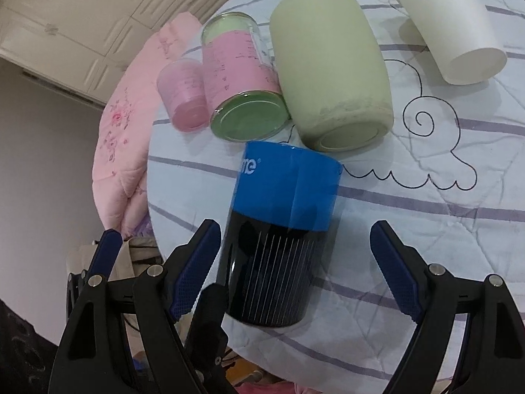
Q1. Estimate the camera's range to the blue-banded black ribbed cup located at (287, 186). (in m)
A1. The blue-banded black ribbed cup located at (287, 186) has a depth from the camera of 0.119 metres.

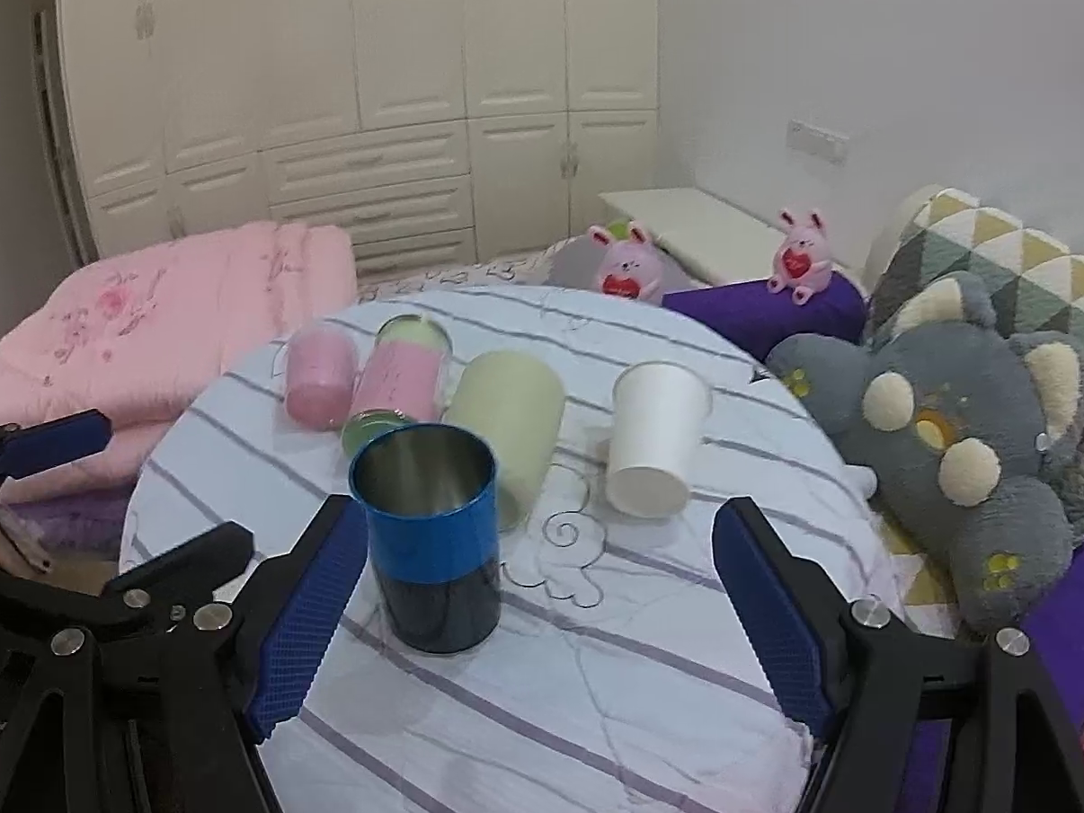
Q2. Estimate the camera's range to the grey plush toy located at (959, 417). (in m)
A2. The grey plush toy located at (959, 417) has a depth from the camera of 0.605 metres.

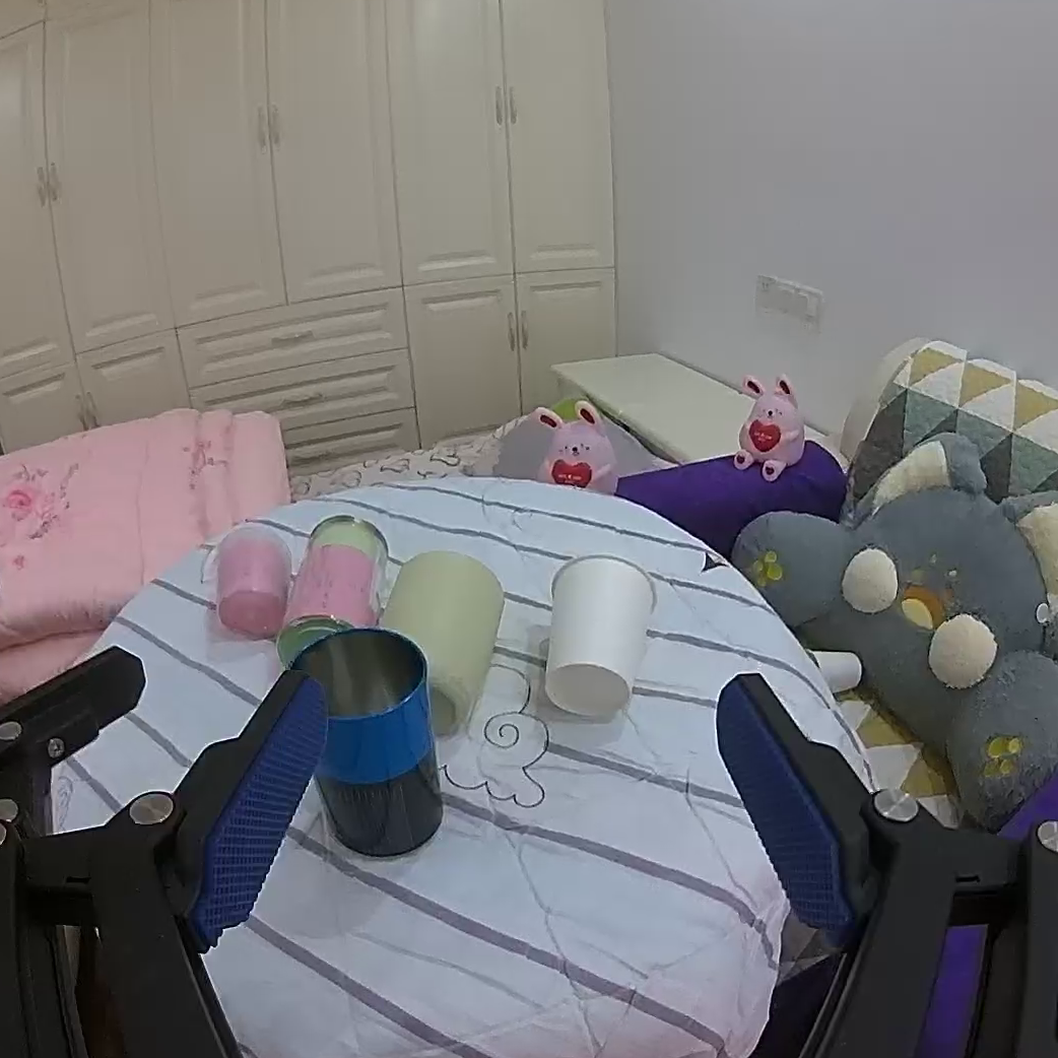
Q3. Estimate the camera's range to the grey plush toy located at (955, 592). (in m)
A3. The grey plush toy located at (955, 592) has a depth from the camera of 0.654 metres.

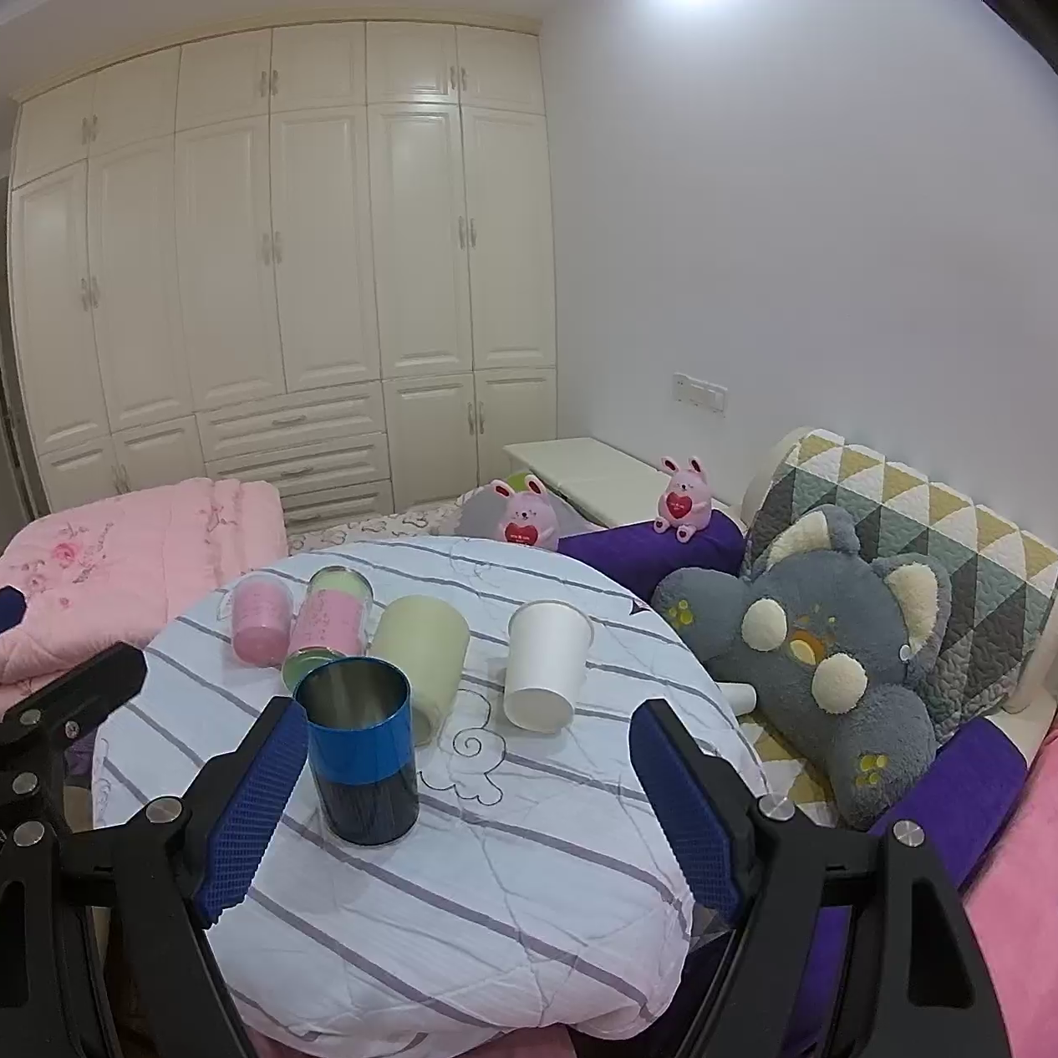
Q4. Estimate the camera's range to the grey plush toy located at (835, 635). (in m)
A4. The grey plush toy located at (835, 635) has a depth from the camera of 0.647 metres.

